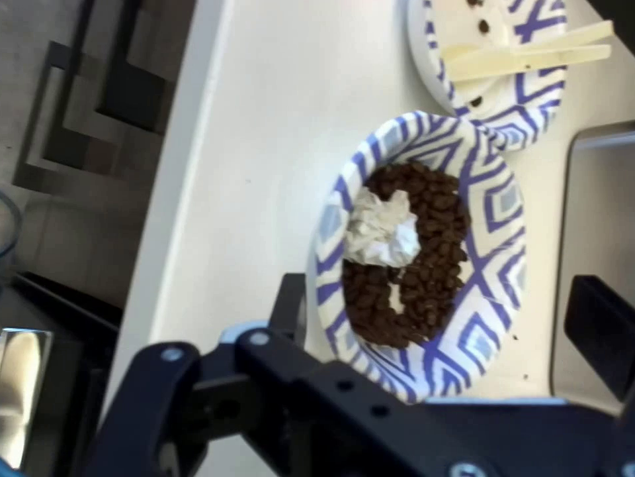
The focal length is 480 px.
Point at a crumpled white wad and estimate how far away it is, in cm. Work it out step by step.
Location: (383, 232)
Opposite edges: (379, 265), (386, 201)
Apparent span = √((386 - 379)² + (265 - 201)²) = 64 px
True span ≈ 3.4 cm
Distance from the camera = focal length × true span / apparent span = 480 × 3.4 / 64 = 25.5 cm
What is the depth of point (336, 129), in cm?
24.7
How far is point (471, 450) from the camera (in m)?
0.07
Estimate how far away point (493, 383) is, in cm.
35.2
